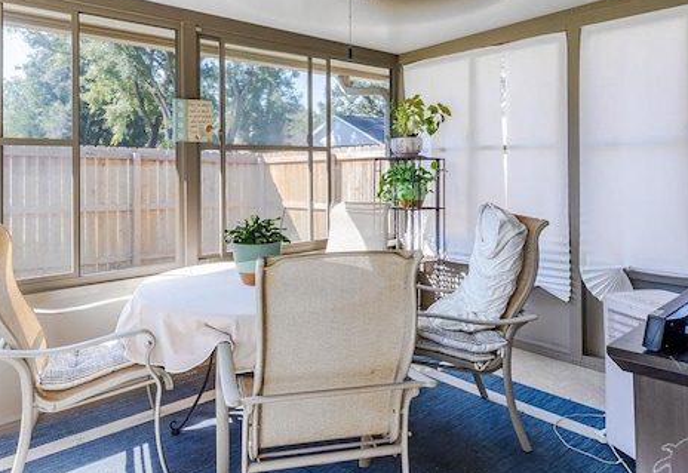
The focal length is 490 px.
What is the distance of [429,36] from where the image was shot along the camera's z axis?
3730 millimetres

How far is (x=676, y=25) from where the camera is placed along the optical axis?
2711 millimetres

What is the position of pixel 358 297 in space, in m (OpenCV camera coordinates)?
(0.04, 0.18, 1.50)

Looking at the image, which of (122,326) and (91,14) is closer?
(122,326)

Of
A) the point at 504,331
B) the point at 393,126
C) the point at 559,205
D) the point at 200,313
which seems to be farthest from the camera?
the point at 393,126

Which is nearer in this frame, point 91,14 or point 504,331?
point 504,331

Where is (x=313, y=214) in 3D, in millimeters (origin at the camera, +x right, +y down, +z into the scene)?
(-241, -180, 3930)

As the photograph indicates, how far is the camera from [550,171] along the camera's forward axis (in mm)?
3329

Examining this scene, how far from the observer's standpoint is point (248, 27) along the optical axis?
11.0 ft

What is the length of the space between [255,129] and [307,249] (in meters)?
0.99

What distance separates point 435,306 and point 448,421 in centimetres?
60

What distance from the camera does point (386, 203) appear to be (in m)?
3.79

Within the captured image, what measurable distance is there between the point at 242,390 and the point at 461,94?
2888 mm

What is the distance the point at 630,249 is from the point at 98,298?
124 inches

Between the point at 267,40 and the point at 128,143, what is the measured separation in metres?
1.23

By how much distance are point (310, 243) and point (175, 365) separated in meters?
1.99

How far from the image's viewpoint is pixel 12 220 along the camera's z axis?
8.83 ft

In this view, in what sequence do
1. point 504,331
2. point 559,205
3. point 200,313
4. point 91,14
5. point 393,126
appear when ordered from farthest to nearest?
1. point 393,126
2. point 559,205
3. point 91,14
4. point 504,331
5. point 200,313

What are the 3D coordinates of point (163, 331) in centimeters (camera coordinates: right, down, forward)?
(-71, 37, 198)

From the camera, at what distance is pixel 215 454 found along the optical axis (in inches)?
92.6

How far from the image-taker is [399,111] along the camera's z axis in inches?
149

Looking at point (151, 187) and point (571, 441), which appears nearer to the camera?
point (571, 441)

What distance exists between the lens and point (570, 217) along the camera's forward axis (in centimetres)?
328
